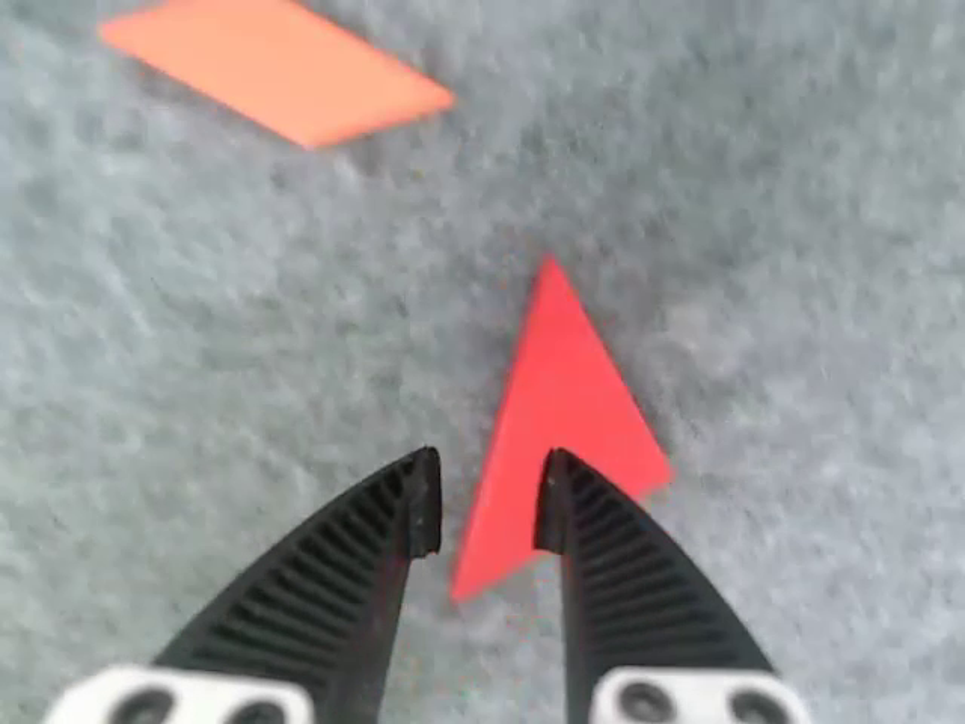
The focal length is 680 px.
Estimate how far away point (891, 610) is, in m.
0.209
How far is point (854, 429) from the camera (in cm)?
19.2
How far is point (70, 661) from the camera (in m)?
0.186
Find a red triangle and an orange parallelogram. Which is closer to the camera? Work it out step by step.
Red triangle: at (566, 392), depth ~ 17.6 cm
Orange parallelogram: at (273, 68), depth ~ 14.4 cm
Compare the depths: 14.4 < 17.6
Closer: orange parallelogram
